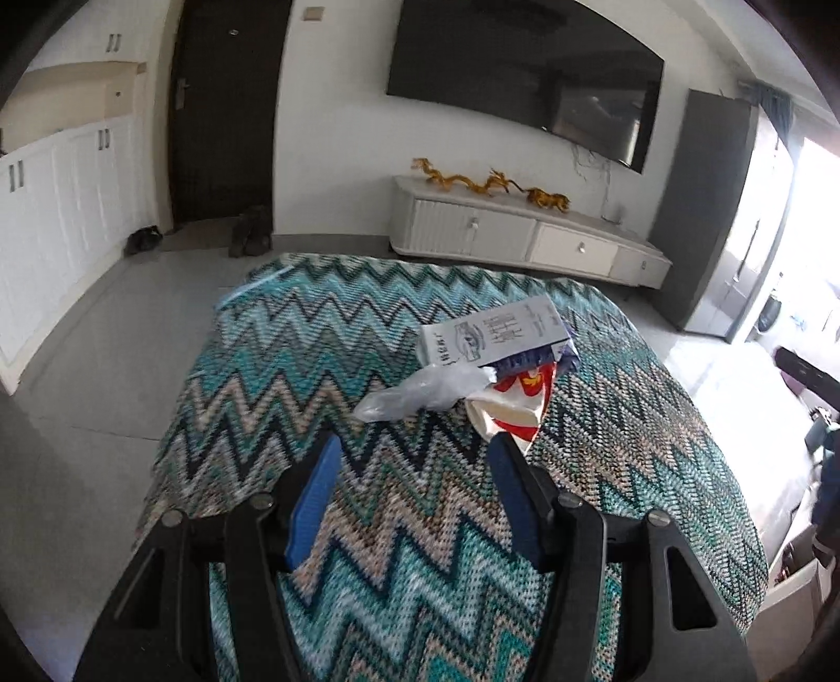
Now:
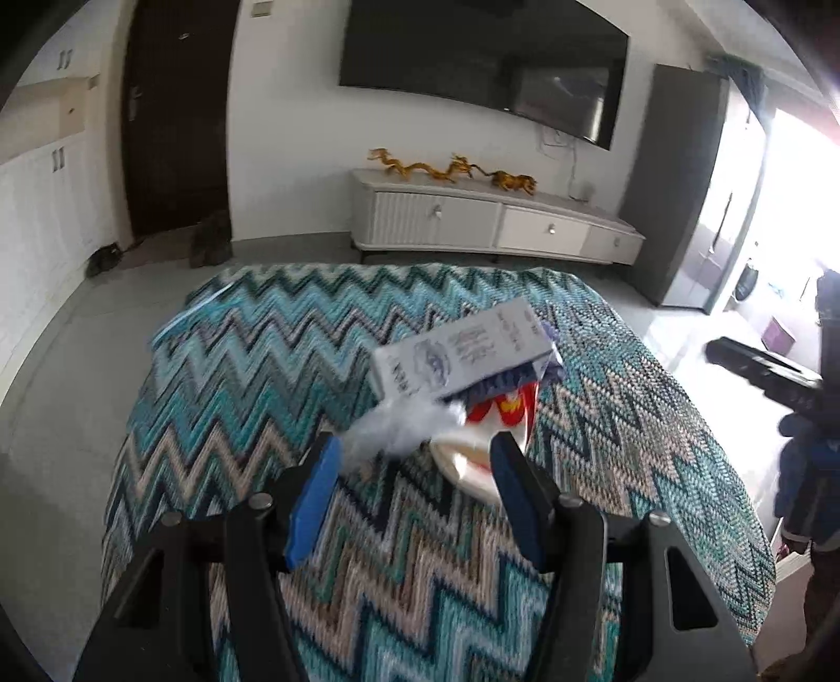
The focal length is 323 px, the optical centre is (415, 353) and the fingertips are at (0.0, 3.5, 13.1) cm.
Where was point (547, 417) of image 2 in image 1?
[562, 399]
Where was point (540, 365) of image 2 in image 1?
[557, 349]
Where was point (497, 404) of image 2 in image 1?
[520, 379]
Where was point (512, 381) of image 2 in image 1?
[534, 360]
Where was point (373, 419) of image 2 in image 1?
[419, 379]
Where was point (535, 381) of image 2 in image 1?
[553, 363]
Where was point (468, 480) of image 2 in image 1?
[493, 435]
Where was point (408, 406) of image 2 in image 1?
[448, 372]
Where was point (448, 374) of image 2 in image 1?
[482, 349]
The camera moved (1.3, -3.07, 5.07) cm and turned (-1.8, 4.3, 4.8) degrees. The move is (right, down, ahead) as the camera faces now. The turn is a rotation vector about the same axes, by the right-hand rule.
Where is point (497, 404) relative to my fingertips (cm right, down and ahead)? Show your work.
Same point in image 1: (520, 379)
Lens distortion: small
Corrected for the turn = (520, 379) rotated by (1.8, -4.3, -4.8) degrees = (495, 361)
Parallax in y = 361 - 404 = -43 px
Pixels from centre = 361 - 353 = 8 px
Depth = (focal length × move down - pixels from centre × move ahead) / parallax = (323 × (-3.07) - 8 × 5.07) / (-43) = (-991.61 - 40.56) / (-43) = -1032.17 / (-43) = 24.0 cm
Right of the camera ≈ 6.3 cm
Down from the camera ≈ 3.9 cm
From the fingertips = (right, down, depth) - fingertips = (6.3, 3.9, 24.0) - (0.0, 3.5, 13.1) = (6.3, 0.4, 10.9) cm
Between the fingers? no
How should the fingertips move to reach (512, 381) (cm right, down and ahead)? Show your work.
Same point in image 1: (534, 360)
Lens distortion: small
Corrected for the turn = (534, 360) rotated by (1.8, -4.3, -4.8) degrees = (507, 341)
Parallax in y = 341 - 381 = -40 px
Pixels from centre = 341 - 353 = -12 px
Depth = (focal length × move down - pixels from centre × move ahead) / parallax = (323 × (-3.07) - (-12) × 5.07) / (-40) = (-991.61 - (-60.84)) / (-40) = -930.77 / (-40) = 23.3 cm
Right of the camera ≈ 7.3 cm
Down from the camera ≈ 2.1 cm
From the fingertips = (right, down, depth) - fingertips = (7.3, 2.1, 23.3) - (0.0, 3.5, 13.1) = (7.3, -1.4, 10.2) cm
Between the fingers? no
